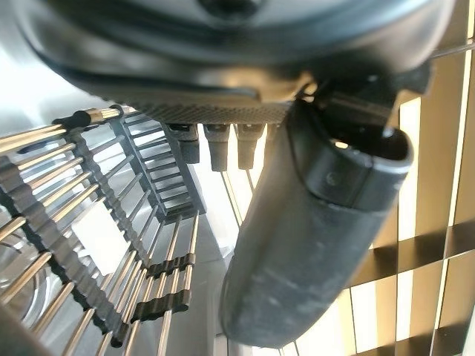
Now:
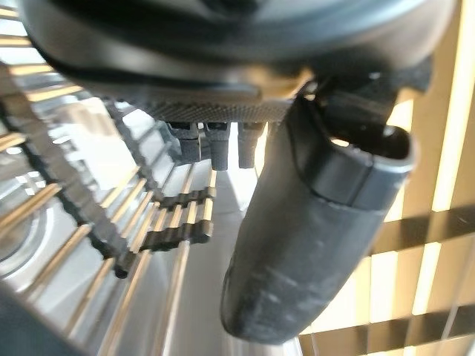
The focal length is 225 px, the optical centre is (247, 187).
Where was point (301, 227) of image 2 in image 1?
on the gripper
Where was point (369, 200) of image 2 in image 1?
on the gripper
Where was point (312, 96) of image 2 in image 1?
on the gripper
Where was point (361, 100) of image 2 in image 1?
on the gripper
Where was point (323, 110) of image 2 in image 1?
on the gripper
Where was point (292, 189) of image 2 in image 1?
on the gripper
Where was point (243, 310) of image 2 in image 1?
on the gripper
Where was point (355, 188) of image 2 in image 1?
on the gripper
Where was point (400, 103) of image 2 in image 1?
on the gripper
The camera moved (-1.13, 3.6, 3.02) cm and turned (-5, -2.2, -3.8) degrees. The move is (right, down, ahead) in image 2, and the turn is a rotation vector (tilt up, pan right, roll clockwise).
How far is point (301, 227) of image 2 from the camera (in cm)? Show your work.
In image 1: it moves with the camera, so can't triangulate
Depth by eye ≈ 5.2 cm
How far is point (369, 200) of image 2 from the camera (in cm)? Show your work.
In image 1: it moves with the camera, so can't triangulate
Depth by eye ≈ 4.6 cm
